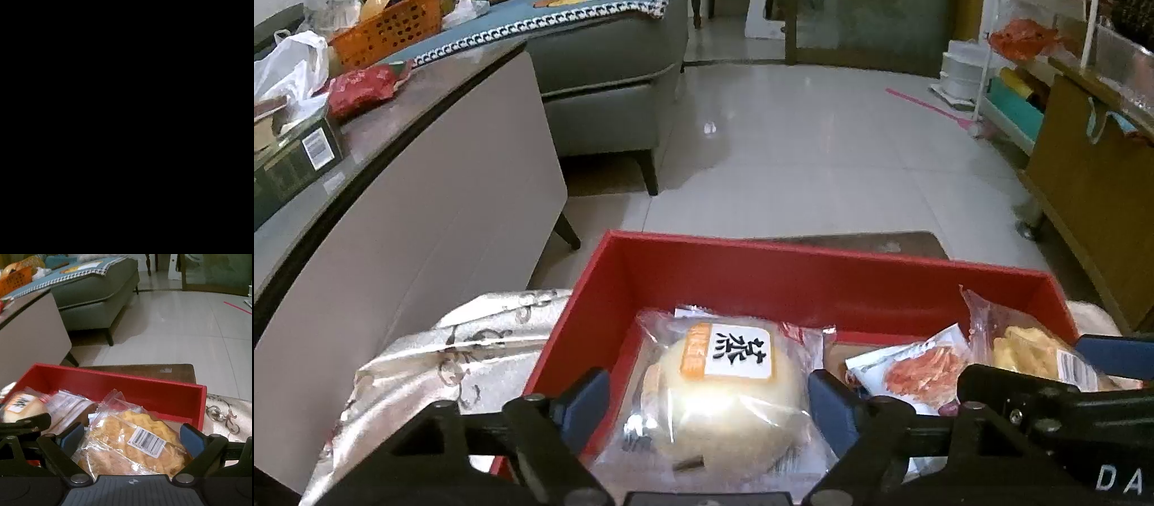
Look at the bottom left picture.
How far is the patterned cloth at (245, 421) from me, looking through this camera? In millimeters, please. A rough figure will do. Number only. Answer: 215
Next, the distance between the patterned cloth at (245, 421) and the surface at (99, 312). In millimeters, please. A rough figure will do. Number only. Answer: 706
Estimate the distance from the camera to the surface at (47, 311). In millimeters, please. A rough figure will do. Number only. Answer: 577
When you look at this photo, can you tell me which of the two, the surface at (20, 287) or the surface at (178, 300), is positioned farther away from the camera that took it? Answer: surface at (178, 300)
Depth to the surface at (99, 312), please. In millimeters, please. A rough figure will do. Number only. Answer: 746
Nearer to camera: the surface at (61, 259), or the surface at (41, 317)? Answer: surface at (41, 317)
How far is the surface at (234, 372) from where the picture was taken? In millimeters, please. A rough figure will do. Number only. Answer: 634
